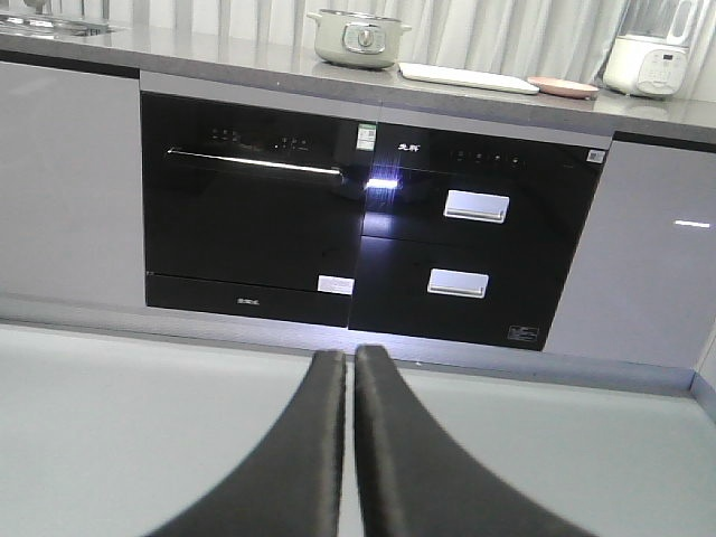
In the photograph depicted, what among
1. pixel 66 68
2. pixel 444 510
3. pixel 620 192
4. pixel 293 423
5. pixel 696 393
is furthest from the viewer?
pixel 696 393

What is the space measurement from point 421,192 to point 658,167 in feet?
1.964

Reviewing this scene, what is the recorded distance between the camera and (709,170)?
4.649 feet

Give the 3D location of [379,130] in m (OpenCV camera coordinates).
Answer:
(0.088, -0.289, 1.390)

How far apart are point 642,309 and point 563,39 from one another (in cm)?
93.9

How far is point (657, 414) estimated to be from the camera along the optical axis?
5.338 feet

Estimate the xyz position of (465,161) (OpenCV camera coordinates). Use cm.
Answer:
(31.1, -21.5, 142.4)

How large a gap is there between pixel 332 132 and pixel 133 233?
1.979 ft

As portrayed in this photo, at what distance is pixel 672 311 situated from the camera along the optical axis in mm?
1597

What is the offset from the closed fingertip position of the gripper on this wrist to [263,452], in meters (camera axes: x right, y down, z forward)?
(-0.012, 0.000, -0.041)

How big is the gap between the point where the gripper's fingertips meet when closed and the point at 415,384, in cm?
155.6

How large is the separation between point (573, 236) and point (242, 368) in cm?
98.6

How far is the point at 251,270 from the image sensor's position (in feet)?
5.087

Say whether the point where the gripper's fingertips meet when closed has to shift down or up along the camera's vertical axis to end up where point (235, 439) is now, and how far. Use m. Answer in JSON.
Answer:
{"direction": "down", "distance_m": 0.433}

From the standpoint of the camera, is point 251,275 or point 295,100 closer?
point 295,100

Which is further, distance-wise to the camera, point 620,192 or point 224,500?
point 620,192

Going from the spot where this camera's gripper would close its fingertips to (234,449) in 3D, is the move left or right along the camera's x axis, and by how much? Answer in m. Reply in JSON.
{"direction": "left", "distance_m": 0.257}

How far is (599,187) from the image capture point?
1445mm

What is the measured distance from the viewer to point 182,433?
1323 millimetres

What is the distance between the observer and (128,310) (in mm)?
1614

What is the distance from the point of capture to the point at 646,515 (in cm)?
127.9

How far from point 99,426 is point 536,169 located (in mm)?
1242

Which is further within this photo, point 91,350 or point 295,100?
point 91,350

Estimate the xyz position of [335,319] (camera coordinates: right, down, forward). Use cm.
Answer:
(-2.8, 21.8, 162.7)

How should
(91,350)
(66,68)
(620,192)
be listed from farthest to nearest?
(91,350) → (620,192) → (66,68)

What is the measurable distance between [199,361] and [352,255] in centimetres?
53.0

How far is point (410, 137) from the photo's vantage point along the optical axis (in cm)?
139.7
